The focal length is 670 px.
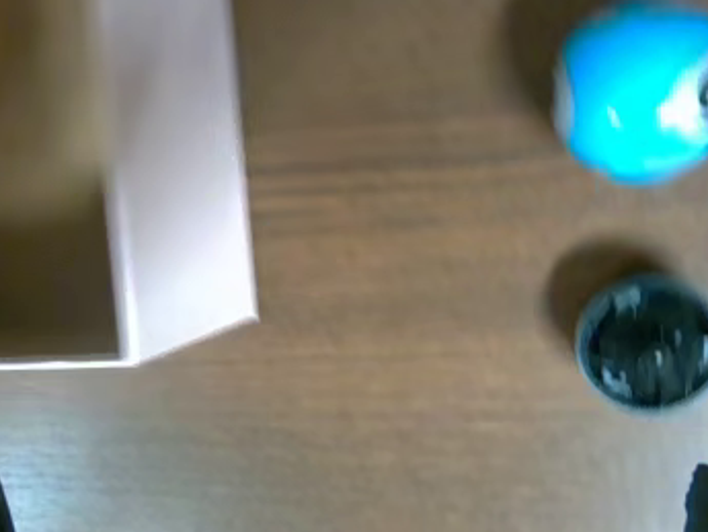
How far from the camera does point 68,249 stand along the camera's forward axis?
339mm

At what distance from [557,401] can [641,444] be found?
3.7 centimetres

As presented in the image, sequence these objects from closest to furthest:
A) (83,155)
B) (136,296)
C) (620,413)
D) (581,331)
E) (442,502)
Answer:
(136,296) < (581,331) < (620,413) < (442,502) < (83,155)

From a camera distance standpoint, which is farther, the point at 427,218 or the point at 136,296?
the point at 427,218

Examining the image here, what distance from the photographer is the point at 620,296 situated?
0.255 meters

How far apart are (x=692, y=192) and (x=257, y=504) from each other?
0.790 feet

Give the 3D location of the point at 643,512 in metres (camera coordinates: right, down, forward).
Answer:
(0.121, 0.103, 0.281)

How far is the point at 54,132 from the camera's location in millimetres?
335

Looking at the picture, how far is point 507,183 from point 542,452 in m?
0.117

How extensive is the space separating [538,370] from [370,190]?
0.350 feet

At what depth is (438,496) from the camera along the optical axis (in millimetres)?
303

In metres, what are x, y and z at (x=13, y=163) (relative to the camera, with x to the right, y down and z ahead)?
(-0.180, -0.054, 0.344)

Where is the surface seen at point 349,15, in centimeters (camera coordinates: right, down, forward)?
(-0.2, -11.0, 29.3)

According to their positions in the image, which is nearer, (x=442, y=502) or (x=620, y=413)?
(x=620, y=413)

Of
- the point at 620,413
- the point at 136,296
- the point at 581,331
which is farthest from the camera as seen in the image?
the point at 620,413

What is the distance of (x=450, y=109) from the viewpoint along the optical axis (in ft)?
0.939

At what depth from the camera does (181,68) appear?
10.39 inches

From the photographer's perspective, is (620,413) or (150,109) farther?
(620,413)

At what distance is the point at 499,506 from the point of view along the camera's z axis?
11.68 inches

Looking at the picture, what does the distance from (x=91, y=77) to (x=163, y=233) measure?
0.134 meters

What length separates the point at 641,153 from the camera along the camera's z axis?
226 millimetres

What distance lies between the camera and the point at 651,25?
0.216 meters

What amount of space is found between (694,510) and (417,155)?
215mm
